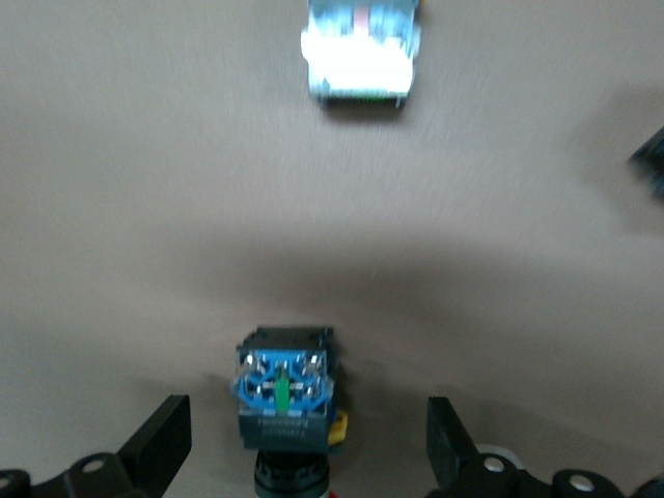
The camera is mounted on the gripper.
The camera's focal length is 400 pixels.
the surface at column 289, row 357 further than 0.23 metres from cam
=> no
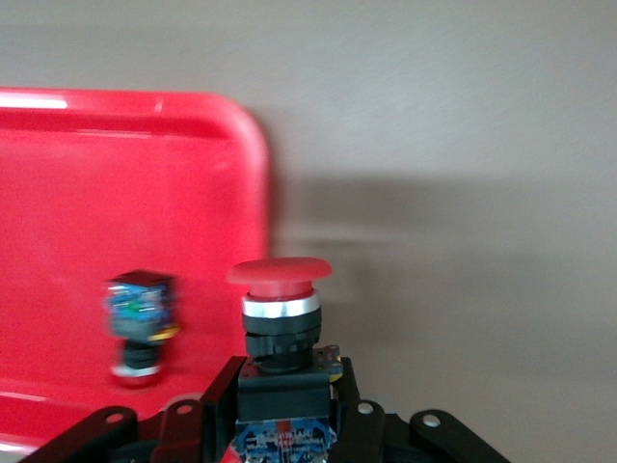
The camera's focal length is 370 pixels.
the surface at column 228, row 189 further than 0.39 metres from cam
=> no
